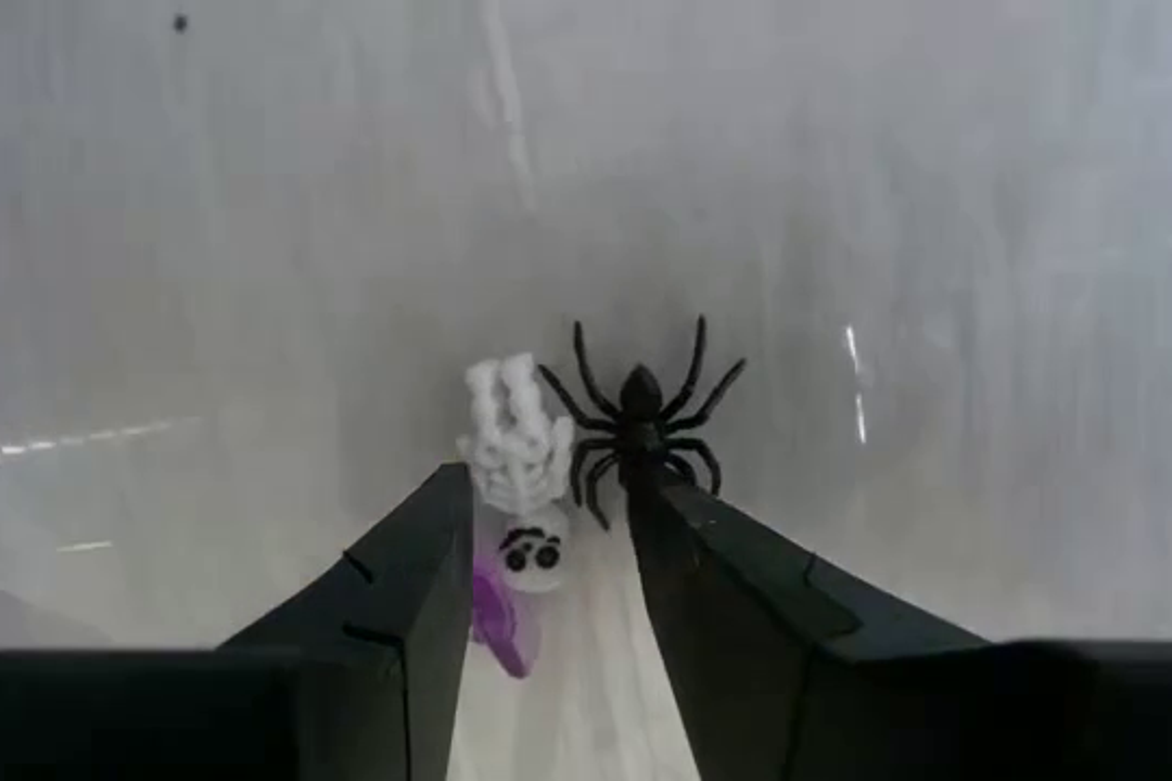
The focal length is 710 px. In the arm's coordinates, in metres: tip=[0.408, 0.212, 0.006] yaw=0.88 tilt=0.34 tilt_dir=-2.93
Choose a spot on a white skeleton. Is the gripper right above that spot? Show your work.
White skeleton: pixel (517, 441)
Where the gripper would land: (572, 506)
Offset right in the image ≈ -0.007 m
Offset up in the image ≈ 0.013 m
Image right, in the arm's axes = (cos(yaw), sin(yaw)) = (cos(0.88), sin(0.88)) = (0.637, 0.771)
Image up, in the arm's axes = (-sin(yaw), cos(yaw)) = (-0.771, 0.637)
Move = offset right × image right + offset up × image up = -0.007 × (0.637, 0.771) + 0.013 × (-0.771, 0.637) = (-0.014, 0.003) m
New position = tip + move = (0.408, 0.212) + (-0.014, 0.003) = (0.394, 0.215) m
Distance to move = √((-0.014)² + 0.003²) = 0.014 m
Lined up (within 0.02 m)? 0.014 < 0.02, so yes
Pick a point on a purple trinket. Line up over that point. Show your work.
Purple trinket: pixel (502, 619)
Where the gripper would land: (572, 506)
Offset right in the image ≈ -0.009 m
Offset up in the image ≈ -0.017 m
Image right, in the arm's axes = (cos(yaw), sin(yaw)) = (cos(0.88), sin(0.88)) = (0.637, 0.771)
Image up, in the arm's axes = (-sin(yaw), cos(yaw)) = (-0.771, 0.637)
Move = offset right × image right + offset up × image up = -0.009 × (0.637, 0.771) + (-0.017) × (-0.771, 0.637) = (0.007, -0.018) m
New position = tip + move = (0.408, 0.212) + (0.007, -0.018) = (0.415, 0.194) m
Distance to move = √(0.007² + (-0.018)²) = 0.019 m
Lined up already (within 0.02 m)? 0.019 < 0.02, so yes
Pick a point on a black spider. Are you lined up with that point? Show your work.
Black spider: pixel (639, 417)
Where the gripper would land: (572, 506)
Offset right in the image ≈ 0.009 m
Offset up in the image ≈ 0.015 m
Image right, in the arm's axes = (cos(yaw), sin(yaw)) = (cos(0.88), sin(0.88)) = (0.637, 0.771)
Image up, in the arm's axes = (-sin(yaw), cos(yaw)) = (-0.771, 0.637)
Move = offset right × image right + offset up × image up = 0.009 × (0.637, 0.771) + 0.015 × (-0.771, 0.637) = (-0.006, 0.016) m
New position = tip + move = (0.408, 0.212) + (-0.006, 0.016) = (0.402, 0.228) m
Distance to move = √((-0.006)² + 0.016²) = 0.017 m
Lined up (within 0.02 m)? 0.017 < 0.02, so yes
